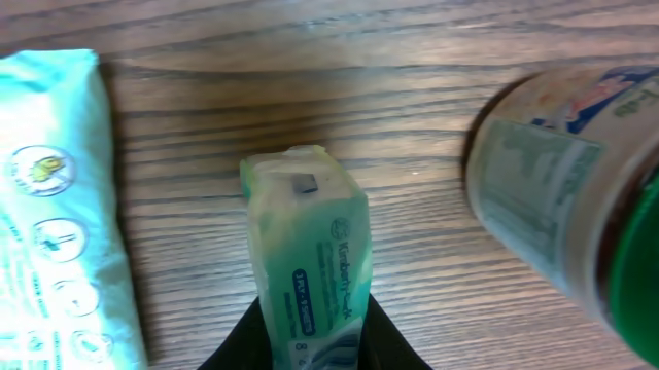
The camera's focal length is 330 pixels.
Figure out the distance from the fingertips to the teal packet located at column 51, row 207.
around 76 millimetres
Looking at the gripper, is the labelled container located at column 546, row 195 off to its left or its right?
right
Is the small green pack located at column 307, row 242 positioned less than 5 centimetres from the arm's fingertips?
yes
